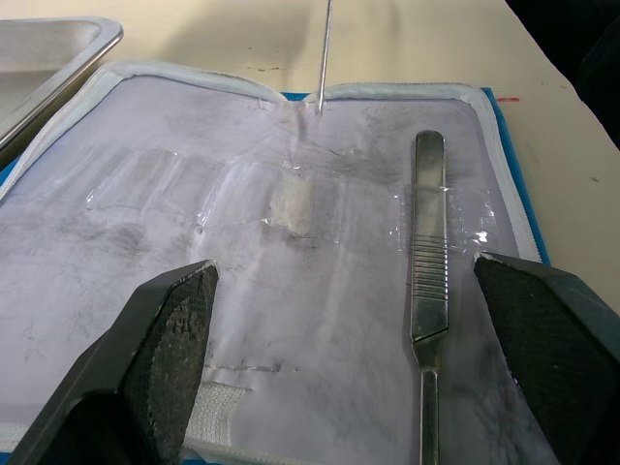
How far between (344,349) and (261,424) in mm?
25

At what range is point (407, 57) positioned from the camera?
0.698ft

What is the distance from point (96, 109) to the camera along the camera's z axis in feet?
0.57

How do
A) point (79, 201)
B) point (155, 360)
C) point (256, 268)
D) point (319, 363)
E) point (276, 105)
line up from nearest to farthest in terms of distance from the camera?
point (155, 360) → point (319, 363) → point (256, 268) → point (79, 201) → point (276, 105)

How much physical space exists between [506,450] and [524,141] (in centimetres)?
11.4

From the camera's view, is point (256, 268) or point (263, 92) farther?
point (263, 92)

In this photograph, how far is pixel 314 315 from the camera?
3.80 inches

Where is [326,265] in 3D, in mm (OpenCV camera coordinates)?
(5, 9, 107)

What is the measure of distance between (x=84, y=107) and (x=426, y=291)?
172mm

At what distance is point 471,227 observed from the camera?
0.11 meters

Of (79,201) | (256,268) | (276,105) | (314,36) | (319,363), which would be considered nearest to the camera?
(319,363)

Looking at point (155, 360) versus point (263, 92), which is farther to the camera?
point (263, 92)

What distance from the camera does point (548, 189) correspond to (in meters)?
0.12

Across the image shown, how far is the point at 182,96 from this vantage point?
0.18 meters

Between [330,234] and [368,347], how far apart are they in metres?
0.04

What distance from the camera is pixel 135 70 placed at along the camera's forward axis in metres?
0.19

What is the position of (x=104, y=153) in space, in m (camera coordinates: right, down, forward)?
(-0.084, -0.033, 0.154)

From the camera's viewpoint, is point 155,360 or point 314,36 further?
point 314,36

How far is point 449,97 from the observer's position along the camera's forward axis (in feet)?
0.54

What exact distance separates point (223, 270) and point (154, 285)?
3.0cm

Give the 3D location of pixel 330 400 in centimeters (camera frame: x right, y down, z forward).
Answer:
(0.5, 3.6, 8.1)

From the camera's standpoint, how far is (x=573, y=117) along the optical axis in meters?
0.15

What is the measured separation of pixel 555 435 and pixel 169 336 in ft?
0.24
